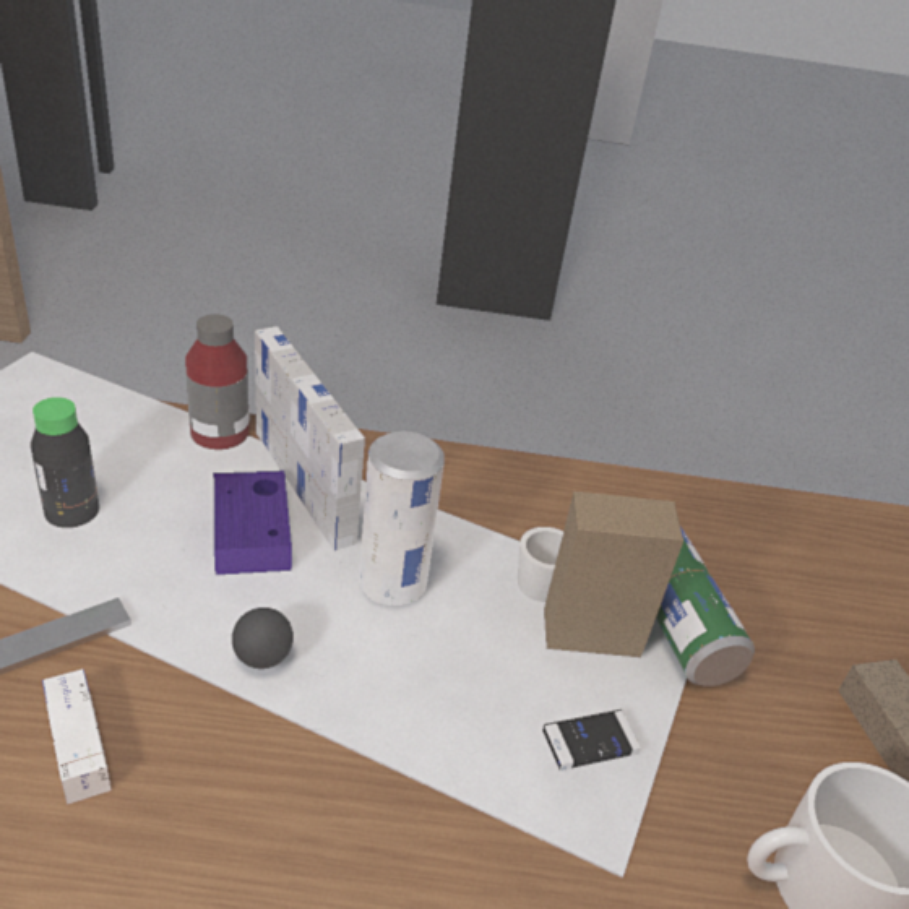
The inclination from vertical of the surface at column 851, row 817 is 3 degrees.
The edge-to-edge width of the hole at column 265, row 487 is 0.021 meters.
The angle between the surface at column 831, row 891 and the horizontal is 89 degrees.
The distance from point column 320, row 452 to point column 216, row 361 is 0.136 meters.
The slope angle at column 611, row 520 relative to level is 0 degrees.
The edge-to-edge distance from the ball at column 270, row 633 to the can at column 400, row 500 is 0.072 meters.
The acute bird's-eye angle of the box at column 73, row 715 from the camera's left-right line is 64 degrees.
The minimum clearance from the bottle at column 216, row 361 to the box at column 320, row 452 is 0.007 meters.
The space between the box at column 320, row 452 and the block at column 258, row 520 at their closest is 0.009 meters.
